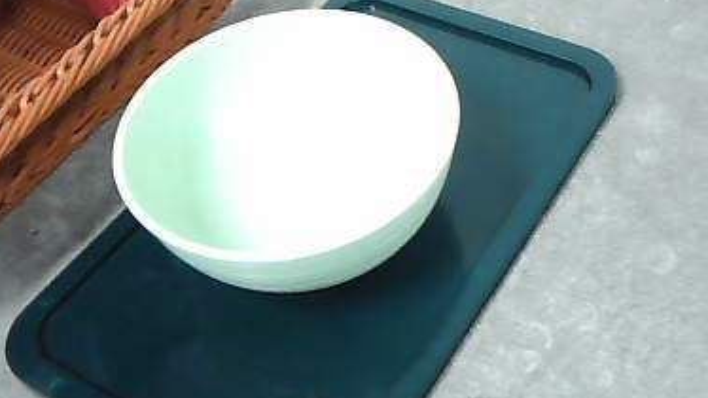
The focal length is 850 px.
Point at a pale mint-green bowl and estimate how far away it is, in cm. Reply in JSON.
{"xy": [284, 152], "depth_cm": 37.1}
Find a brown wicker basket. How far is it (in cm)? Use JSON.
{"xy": [53, 69], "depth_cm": 36.6}
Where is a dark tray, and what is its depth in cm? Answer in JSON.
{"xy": [178, 362], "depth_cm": 33.8}
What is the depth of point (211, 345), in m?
0.342
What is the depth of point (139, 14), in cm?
38.1
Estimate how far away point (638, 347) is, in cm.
32.7
